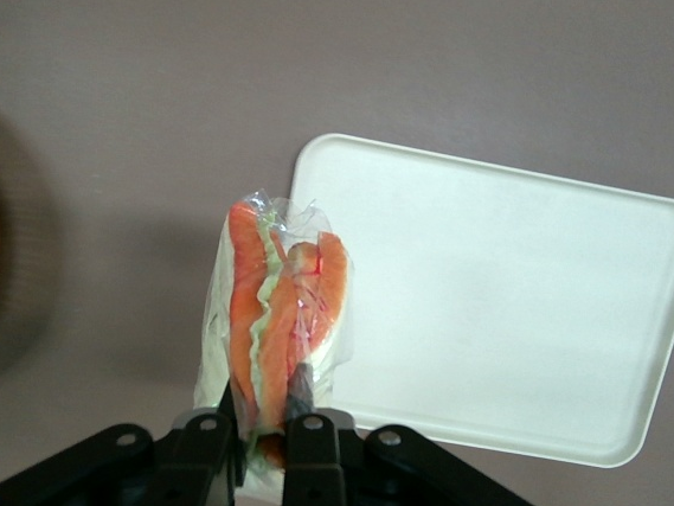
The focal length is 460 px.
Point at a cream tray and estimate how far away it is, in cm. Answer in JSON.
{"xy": [495, 293], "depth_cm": 43.2}
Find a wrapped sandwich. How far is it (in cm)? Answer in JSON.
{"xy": [277, 311], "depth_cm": 14.8}
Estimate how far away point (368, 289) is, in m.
0.429
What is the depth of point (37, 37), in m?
0.397
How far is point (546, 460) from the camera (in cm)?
45.6
